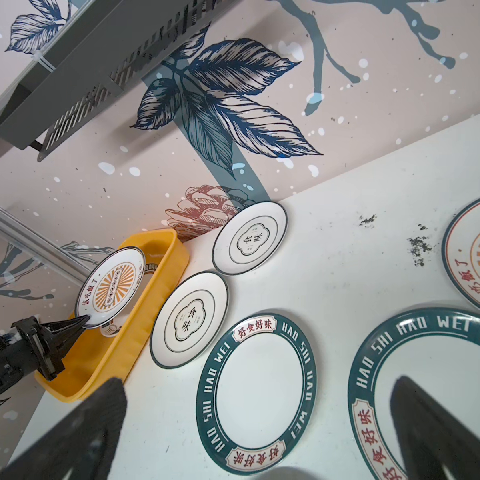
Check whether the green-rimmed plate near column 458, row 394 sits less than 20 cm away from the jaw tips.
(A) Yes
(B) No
B
